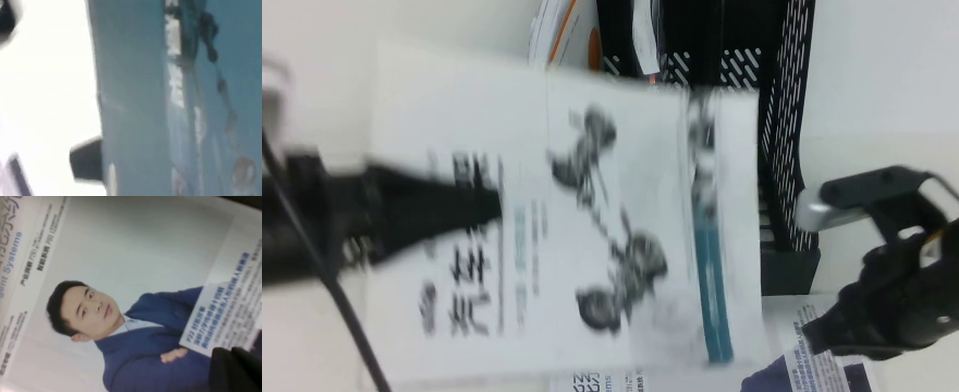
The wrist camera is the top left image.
farther item, point (38,136) vs point (71,81): Point (71,81)
farther item, point (64,133) vs point (13,158): Point (64,133)
point (13,159) z distance from camera: 571 mm
viewer distance to point (57,160): 625 mm
camera-to-point (48,185) distance: 591 mm
